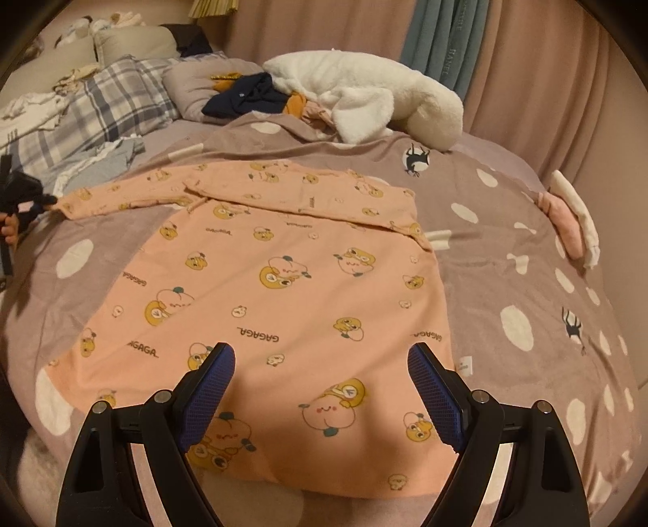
Where in the image can you see the mauve spotted blanket?
526,251
From where this photo was taken, how far away is the navy garment? Round it. Write numbers in words.
Fifty centimetres.
Point to a grey cushion.
190,88
If you measured straight from the small peach-pink shirt located at 283,292 to point 387,79 with a ruler, what would you get? Round it. Write numbers in words.
Fifty-five centimetres.
What's the depth of point 331,440 in this frame? Round it. Write numbers in words.
Fourteen centimetres.
